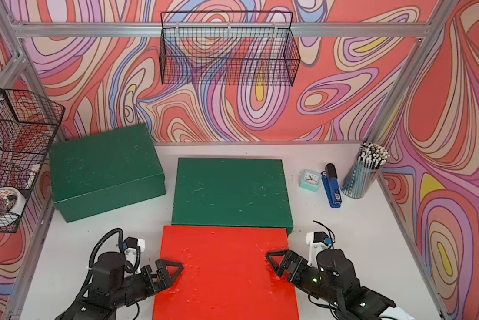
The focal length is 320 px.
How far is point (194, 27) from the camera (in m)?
0.89
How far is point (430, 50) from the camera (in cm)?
94.0
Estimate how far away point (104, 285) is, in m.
0.63
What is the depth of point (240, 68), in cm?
103.1
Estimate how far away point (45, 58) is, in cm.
98.7
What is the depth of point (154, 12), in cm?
89.9
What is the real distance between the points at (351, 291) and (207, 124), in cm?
76.1
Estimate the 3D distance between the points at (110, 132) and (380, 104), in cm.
100.3
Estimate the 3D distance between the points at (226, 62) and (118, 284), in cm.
73.0
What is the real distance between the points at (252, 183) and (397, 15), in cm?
62.9
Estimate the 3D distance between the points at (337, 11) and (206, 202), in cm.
65.4
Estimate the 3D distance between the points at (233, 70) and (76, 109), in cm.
57.2
